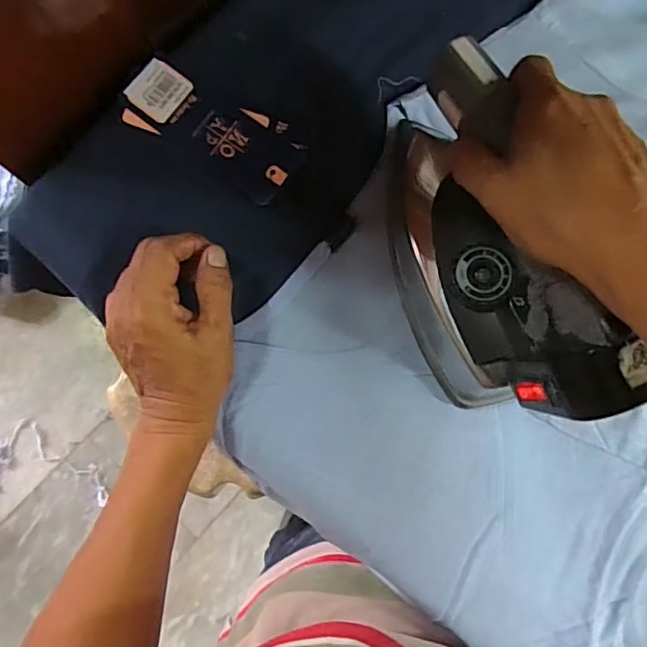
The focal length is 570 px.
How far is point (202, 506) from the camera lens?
1.181 metres

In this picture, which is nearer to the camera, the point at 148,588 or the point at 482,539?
the point at 148,588

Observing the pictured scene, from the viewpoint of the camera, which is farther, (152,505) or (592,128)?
(152,505)

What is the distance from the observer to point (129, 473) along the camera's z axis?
32.5cm

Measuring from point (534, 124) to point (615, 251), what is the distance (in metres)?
0.069

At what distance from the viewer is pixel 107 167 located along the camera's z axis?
36.3cm

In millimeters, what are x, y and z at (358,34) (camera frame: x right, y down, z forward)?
(24, -200, 393)

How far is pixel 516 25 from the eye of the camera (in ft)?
1.337

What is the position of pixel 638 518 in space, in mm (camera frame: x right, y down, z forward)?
(214, 132, 386)

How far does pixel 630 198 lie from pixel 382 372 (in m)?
0.200

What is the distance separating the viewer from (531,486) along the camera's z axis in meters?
0.384

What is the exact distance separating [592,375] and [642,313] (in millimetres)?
63

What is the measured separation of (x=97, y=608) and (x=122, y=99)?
0.996ft

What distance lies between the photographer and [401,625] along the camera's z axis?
426 mm

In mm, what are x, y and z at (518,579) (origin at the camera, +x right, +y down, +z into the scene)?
(129, 169, 375)

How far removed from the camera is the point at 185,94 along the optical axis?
37.6 centimetres

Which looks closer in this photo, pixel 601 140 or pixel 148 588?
pixel 601 140

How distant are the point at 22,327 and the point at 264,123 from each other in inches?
36.95

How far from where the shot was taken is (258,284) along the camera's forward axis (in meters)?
0.369

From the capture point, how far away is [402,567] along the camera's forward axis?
368mm

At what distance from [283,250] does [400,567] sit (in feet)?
0.719

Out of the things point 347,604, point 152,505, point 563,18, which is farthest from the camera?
point 347,604

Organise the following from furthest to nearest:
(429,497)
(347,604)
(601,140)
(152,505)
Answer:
1. (347,604)
2. (429,497)
3. (152,505)
4. (601,140)
